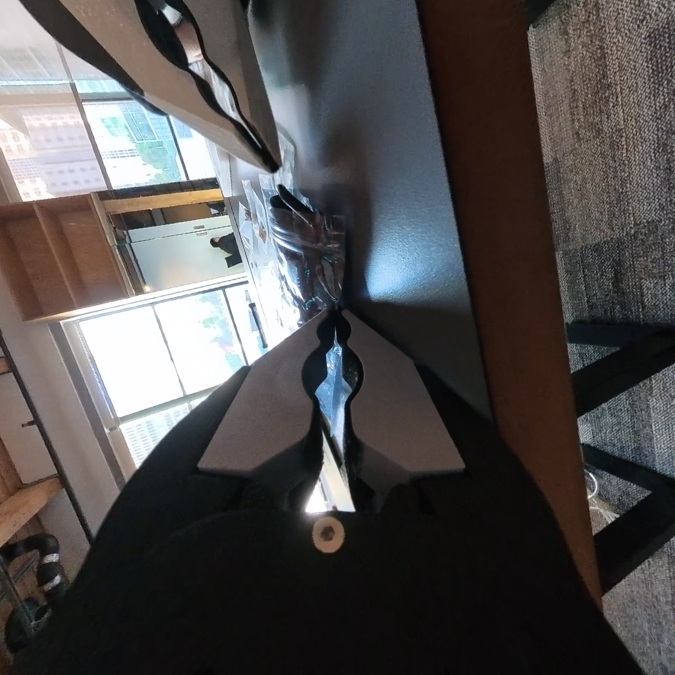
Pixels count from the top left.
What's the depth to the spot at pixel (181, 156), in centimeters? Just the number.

329.6

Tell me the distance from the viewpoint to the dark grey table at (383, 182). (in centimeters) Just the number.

8.9

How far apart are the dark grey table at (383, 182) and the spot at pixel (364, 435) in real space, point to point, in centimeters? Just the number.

7.6

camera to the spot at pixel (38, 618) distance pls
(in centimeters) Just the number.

224.7

